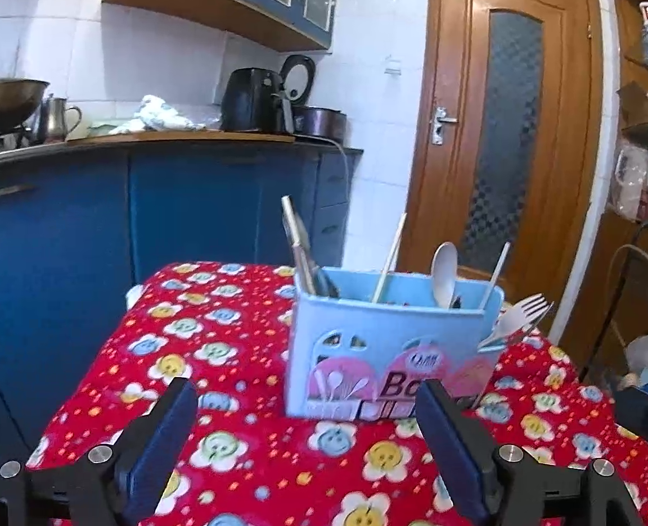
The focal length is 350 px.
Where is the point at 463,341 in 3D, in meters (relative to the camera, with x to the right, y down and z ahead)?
(0.110, 0.060, 0.253)

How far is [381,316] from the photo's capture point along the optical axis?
23.5 cm

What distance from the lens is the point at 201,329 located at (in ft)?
1.189

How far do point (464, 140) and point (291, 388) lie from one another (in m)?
1.479

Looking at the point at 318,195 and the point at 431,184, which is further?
the point at 431,184

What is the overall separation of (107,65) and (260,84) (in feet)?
1.891

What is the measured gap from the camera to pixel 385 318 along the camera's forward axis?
0.236 meters

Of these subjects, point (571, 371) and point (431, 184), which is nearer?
point (571, 371)

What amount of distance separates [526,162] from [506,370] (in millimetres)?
1329

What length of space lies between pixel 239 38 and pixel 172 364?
1591 millimetres

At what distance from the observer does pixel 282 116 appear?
1.249 m

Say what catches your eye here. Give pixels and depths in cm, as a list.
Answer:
- white plastic fork (523, 313): 27.0 cm
- red flowered tablecloth (295, 479): 19.9 cm
- light blue utensil box (391, 350): 24.6 cm
- wooden door (503, 159): 136.6 cm

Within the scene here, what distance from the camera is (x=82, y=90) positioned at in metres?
0.820

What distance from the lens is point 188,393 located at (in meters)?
0.099

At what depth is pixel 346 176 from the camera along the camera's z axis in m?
1.605

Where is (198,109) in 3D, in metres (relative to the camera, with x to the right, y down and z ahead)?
(-0.524, -0.664, 1.311)

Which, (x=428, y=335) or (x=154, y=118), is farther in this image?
(x=154, y=118)

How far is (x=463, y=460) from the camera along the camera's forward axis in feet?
0.229
